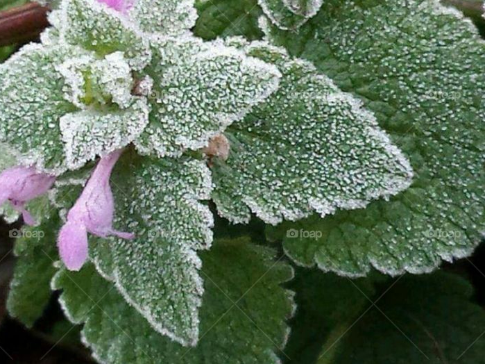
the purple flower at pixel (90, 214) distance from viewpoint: 0.133 meters
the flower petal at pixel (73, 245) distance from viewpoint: 0.132 meters
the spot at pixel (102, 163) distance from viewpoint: 0.139 meters
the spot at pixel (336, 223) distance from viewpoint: 0.158 meters
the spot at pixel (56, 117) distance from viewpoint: 0.137 meters
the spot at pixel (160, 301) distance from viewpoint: 0.140 meters
